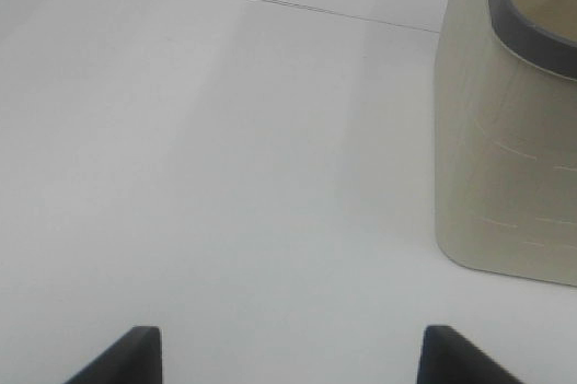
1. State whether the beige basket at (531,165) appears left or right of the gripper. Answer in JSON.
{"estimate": "right"}
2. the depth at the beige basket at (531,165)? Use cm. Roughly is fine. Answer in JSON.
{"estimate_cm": 34}
